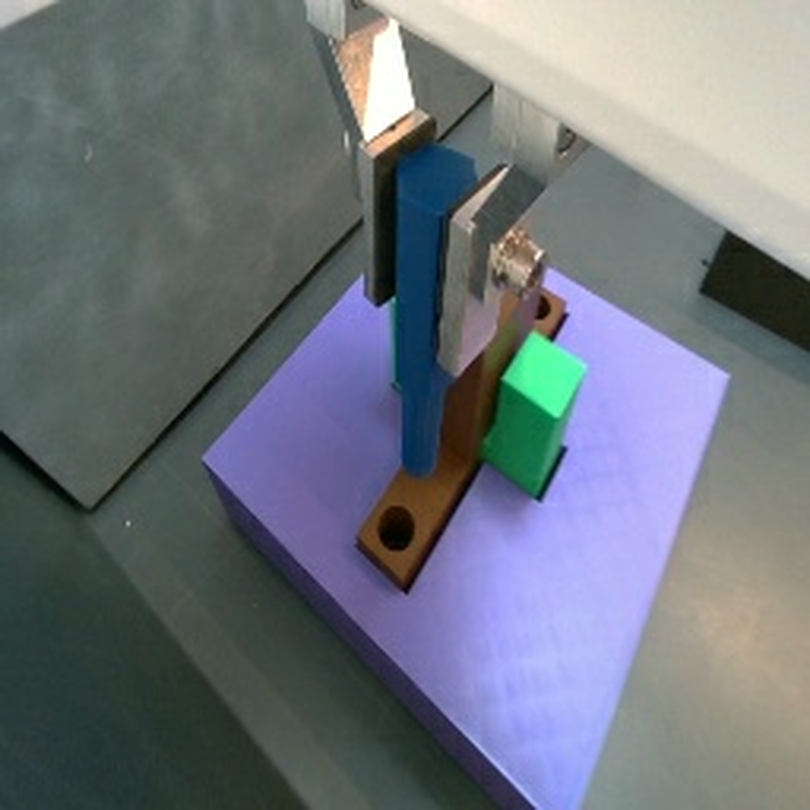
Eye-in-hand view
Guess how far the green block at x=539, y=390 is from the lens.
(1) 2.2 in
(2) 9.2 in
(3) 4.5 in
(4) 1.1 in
(2)
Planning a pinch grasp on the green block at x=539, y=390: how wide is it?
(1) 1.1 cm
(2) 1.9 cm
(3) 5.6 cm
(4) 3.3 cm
(4)
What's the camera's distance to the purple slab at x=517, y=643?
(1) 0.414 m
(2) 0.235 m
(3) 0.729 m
(2)
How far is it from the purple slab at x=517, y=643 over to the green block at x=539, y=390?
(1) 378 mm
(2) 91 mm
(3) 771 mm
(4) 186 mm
(2)
